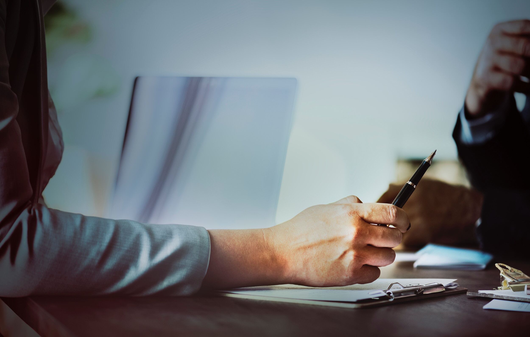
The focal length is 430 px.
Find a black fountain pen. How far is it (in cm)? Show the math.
Position in the image: (413, 182)
Opposite edges: (383, 225), (435, 149)
Apparent size = sqrt((435 - 383)**2 + (225 - 149)**2) = 92 px
True size ~ 9.2 cm
Depth = focal length * true size / apparent size = 430 * 9.2 / 92 = 43.0 cm
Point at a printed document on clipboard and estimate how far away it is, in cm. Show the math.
Position in the image: (352, 293)
Opposite edges: (218, 293), (462, 289)
Apparent size = sqrt((462 - 218)**2 + (293 - 289)**2) = 244 px
True size ~ 21.8 cm
Depth = focal length * true size / apparent size = 430 * 21.8 / 244 = 38.4 cm
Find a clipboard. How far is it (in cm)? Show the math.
Position in the image: (374, 301)
Opposite edges: (218, 295), (466, 291)
Apparent size = sqrt((466 - 218)**2 + (295 - 291)**2) = 248 px
True size ~ 21.8 cm
Depth = focal length * true size / apparent size = 430 * 21.8 / 248 = 37.8 cm
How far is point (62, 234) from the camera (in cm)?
34.7
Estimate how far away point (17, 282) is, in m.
0.336
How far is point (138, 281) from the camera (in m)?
0.357
